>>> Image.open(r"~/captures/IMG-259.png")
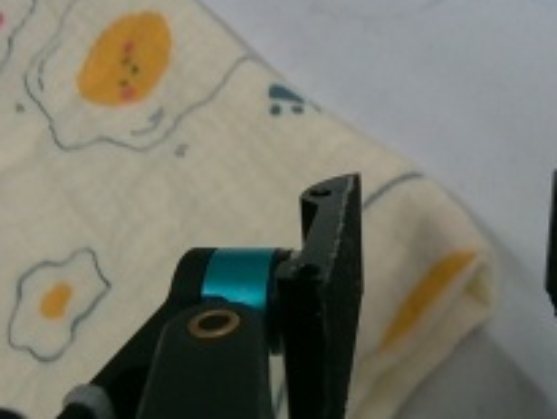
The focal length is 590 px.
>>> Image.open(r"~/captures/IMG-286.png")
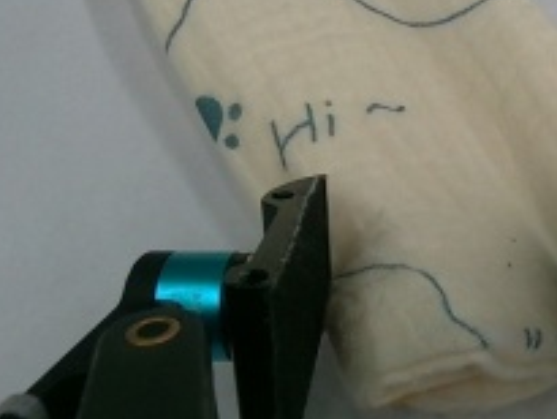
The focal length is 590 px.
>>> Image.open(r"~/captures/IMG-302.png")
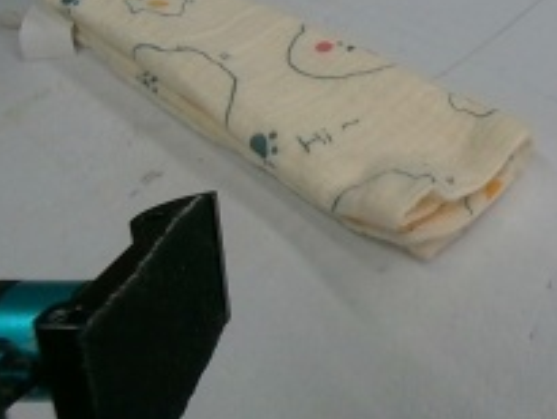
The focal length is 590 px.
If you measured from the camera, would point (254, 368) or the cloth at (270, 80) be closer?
Point (254, 368).

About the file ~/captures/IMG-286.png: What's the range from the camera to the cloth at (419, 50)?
Close to 12.7 centimetres.

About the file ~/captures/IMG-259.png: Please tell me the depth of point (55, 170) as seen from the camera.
The depth is 19.6 centimetres.

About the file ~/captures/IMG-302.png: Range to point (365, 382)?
Its depth is about 17.7 centimetres.

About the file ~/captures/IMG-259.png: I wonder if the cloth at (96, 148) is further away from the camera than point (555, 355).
Yep.

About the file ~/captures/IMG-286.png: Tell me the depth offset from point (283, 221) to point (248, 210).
3.7 centimetres farther.

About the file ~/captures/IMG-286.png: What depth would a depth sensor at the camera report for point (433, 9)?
13.0 centimetres.

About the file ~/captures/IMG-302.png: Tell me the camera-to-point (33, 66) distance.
Looks like 33.8 centimetres.

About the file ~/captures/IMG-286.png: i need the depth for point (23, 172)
Its depth is about 14.2 centimetres.

